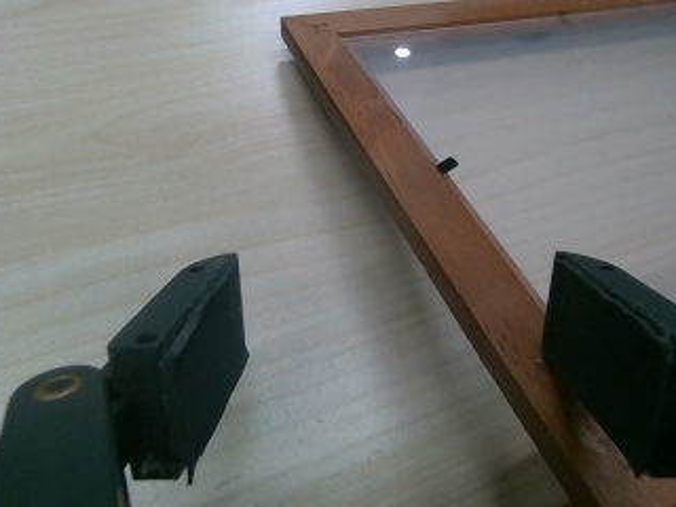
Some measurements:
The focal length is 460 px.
From the viewpoint of this photo, point (258,470) is 120 millimeters away.
From the viewpoint of this photo, point (43,358) is 125 millimeters away.
From the viewpoint of this photo, point (277,309) is 141 millimeters away.
From the viewpoint of this photo, point (307,68) is 171 millimeters away.
